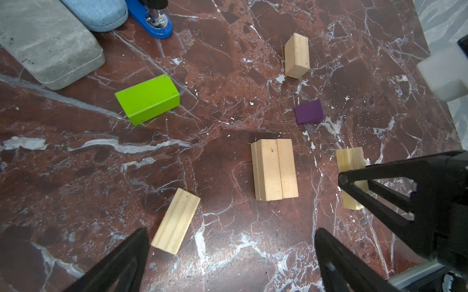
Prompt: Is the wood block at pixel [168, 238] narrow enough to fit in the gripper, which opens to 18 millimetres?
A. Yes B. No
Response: B

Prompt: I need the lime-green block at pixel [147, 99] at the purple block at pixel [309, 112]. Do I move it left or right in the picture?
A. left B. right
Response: B

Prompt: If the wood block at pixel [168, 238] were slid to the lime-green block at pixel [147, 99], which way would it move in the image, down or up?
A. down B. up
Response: B

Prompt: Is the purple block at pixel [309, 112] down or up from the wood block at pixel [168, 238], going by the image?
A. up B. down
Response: A

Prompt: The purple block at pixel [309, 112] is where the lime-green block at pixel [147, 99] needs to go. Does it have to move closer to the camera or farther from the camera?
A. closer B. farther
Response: B

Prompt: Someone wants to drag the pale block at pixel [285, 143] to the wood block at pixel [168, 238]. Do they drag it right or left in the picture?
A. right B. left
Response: B

